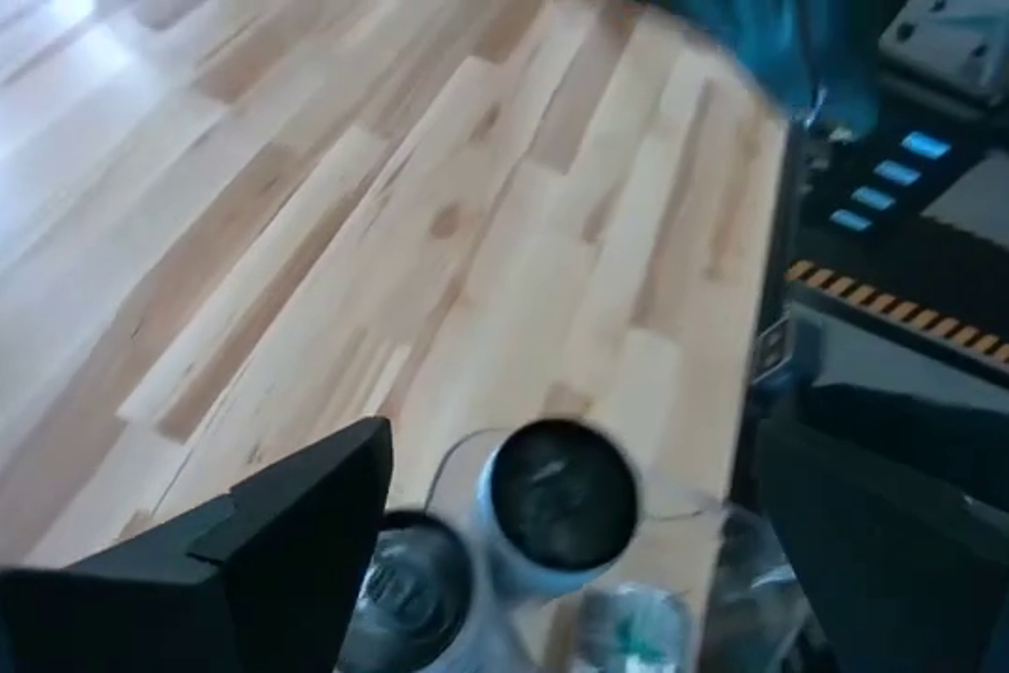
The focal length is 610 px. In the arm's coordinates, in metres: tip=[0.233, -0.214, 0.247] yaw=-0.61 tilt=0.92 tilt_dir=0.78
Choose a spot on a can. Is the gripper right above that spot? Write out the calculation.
Can: at (425, 604)
Where the gripper would land: (489, 562)
Offset right in the image ~ -0.019 m
Offset up in the image ~ -0.013 m
Image right, in the arm's axes = (cos(yaw), sin(yaw)) = (cos(-0.61), sin(-0.61)) = (0.820, -0.573)
Image up, in the arm's axes = (-sin(yaw), cos(yaw)) = (0.573, 0.820)
Move = offset right * image right + offset up * image up = -0.019 * (0.820, -0.573) + (-0.013) * (0.573, 0.820) = (-0.023, 0.000) m
New position = tip + move = (0.233, -0.214) + (-0.023, 0.000) = (0.210, -0.214) m
Length of the move = sqrt((-0.023)**2 + 0.000**2) = 0.023 m
Lined up (within 0.02 m)? 0.023 >= 0.02, so no
